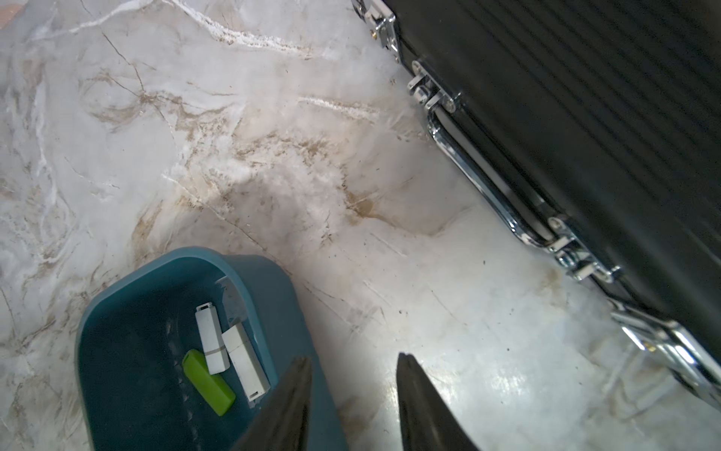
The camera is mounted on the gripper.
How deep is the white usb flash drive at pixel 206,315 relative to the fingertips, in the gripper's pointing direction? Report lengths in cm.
9.8 cm along the approach axis.
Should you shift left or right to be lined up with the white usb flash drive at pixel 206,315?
I'd say left.
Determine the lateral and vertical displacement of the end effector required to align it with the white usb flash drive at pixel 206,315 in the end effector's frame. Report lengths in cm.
Shift 12.9 cm to the left and 7.4 cm down.
